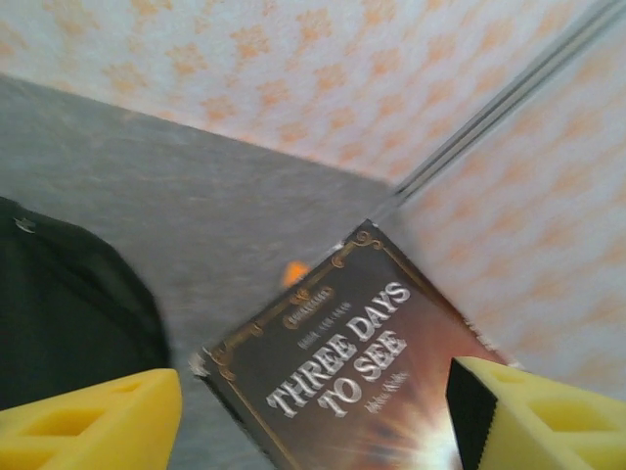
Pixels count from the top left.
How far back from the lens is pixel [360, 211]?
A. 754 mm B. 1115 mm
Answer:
A. 754 mm
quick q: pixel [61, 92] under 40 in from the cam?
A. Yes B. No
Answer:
A. Yes
